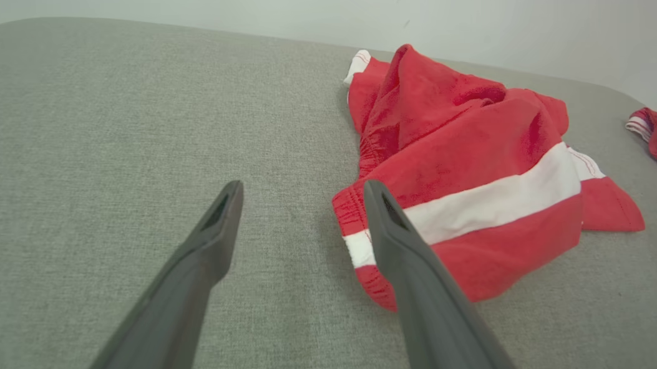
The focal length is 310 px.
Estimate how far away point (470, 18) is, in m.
0.56
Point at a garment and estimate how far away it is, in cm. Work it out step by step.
Position in the image: (498, 191)
Edge pixels: (408, 45), (515, 281)
Size in the image = sqrt((515 - 408)**2 + (281 - 45)**2) = 259 px
True size ~ 15.5 cm
Distance from the camera = focal length * true size / size in the image = 310 * 15.5 / 259 = 18.6 cm
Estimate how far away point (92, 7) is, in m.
0.48
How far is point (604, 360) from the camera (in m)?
0.16
